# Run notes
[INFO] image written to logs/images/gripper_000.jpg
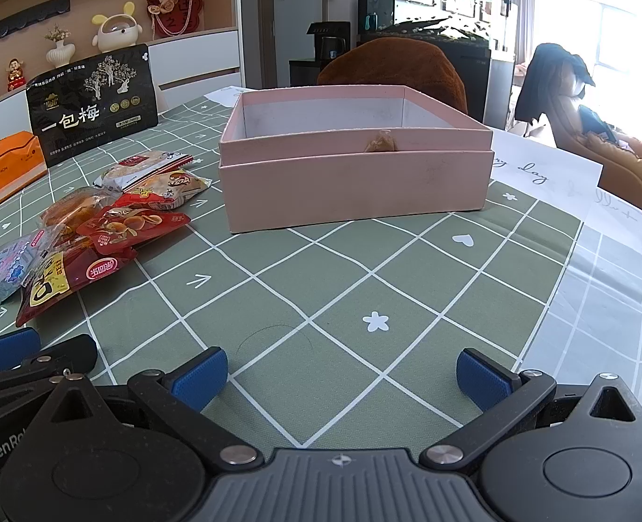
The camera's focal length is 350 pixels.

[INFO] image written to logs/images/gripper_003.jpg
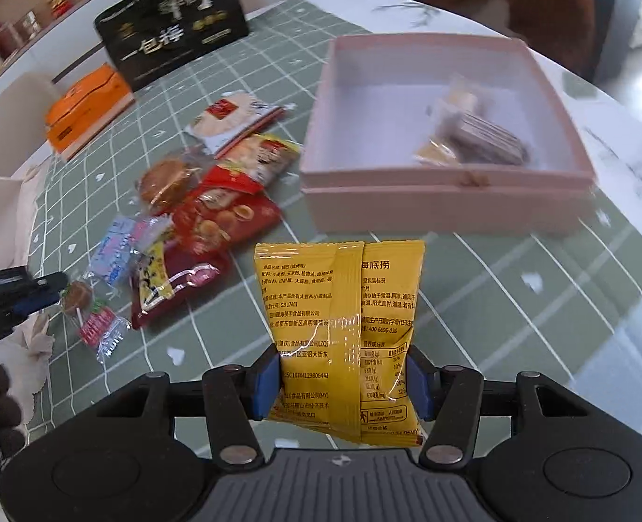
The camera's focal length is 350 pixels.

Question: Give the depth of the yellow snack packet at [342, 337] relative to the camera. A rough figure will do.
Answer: 128 millimeters

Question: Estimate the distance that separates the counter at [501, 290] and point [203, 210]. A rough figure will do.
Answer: 238 millimeters

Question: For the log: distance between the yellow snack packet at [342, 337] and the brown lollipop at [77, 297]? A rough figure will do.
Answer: 293 millimeters

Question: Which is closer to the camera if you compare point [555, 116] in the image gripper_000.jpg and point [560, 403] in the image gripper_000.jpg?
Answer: point [560, 403] in the image gripper_000.jpg

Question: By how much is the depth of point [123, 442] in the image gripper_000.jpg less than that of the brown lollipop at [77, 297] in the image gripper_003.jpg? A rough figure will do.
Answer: 230 millimeters

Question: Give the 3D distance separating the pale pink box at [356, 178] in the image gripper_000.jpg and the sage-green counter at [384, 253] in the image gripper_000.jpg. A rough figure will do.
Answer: 55 millimeters

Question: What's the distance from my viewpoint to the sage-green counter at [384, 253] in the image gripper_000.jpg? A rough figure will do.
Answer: 221 millimeters

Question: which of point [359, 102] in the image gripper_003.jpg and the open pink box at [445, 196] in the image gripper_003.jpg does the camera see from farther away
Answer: point [359, 102] in the image gripper_003.jpg

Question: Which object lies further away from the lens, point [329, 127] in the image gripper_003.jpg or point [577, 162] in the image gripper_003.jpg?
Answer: point [329, 127] in the image gripper_003.jpg

